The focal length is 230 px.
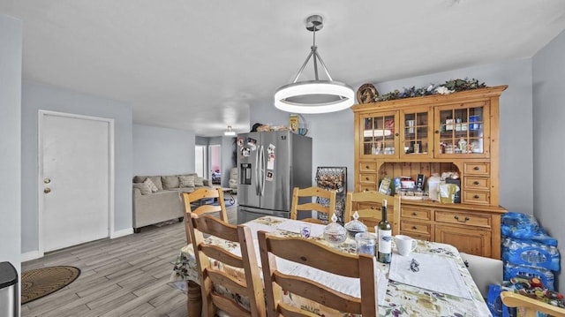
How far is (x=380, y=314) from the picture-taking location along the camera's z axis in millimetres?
833

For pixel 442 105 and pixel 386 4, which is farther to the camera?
pixel 442 105

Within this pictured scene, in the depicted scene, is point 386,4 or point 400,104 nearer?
point 386,4

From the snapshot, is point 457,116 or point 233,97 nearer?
point 457,116

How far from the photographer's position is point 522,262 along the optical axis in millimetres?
2047

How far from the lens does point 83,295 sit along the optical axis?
2289 mm

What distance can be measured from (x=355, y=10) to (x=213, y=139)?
9.02 metres

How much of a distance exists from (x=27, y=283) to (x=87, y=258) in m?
0.66

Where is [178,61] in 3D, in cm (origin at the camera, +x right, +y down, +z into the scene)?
(-111, -104, 249)

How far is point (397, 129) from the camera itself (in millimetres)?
2729

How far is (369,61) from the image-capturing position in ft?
8.16

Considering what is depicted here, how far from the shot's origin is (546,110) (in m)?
2.16

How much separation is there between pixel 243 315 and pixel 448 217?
227 centimetres

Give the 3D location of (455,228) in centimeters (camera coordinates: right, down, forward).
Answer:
(173, 70, 234)

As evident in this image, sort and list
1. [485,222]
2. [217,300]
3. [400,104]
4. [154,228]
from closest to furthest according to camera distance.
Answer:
[217,300] < [485,222] < [400,104] < [154,228]

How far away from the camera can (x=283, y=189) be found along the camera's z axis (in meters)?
3.14

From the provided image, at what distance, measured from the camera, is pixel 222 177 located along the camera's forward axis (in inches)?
365

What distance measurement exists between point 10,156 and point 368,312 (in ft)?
8.40

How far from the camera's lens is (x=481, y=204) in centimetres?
232

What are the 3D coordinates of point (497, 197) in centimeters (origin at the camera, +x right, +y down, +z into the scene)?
(209, 38, 227)

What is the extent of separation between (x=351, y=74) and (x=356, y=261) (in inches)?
104

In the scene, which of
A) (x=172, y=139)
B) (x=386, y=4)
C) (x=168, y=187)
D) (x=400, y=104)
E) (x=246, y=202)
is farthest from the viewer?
(x=172, y=139)

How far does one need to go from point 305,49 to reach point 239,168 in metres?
1.94
